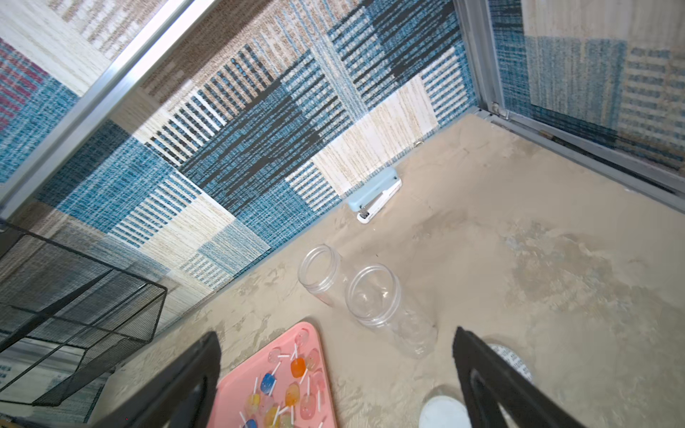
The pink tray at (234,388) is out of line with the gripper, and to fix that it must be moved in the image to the right.
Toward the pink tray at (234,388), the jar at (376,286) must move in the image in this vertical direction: down.
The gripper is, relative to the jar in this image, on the left.
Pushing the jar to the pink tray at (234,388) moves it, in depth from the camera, farther
